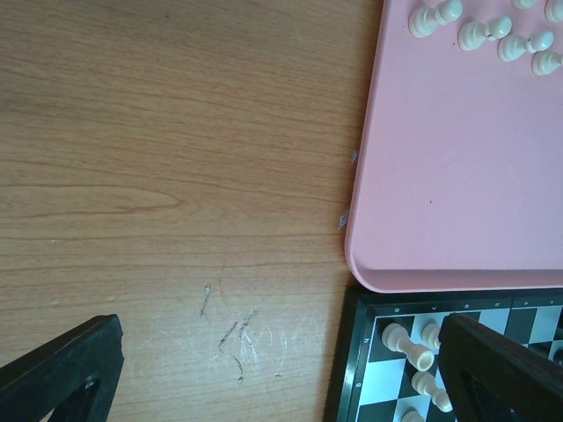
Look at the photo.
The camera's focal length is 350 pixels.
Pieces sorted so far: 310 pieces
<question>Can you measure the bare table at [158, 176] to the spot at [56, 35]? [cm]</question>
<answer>7.3 cm</answer>
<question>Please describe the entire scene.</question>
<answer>A wood-grained surface with a few scuff marks fills much of the view. On the right are a pink tray holding several white chess pieces and, below it, a black-framed chessboard with more white pieces. Two dark gripper fingers extend into the lower part of the view.</answer>
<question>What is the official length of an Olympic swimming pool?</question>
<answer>50 metres</answer>
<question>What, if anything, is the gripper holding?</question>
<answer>The gripper is not holding anything.</answer>
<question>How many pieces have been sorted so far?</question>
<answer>310 pieces</answer>
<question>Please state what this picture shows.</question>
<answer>The picture shows a wooden surface with a pink tray and a chessboard bearing white pieces, viewed between two dark gripper fingers.</answer>
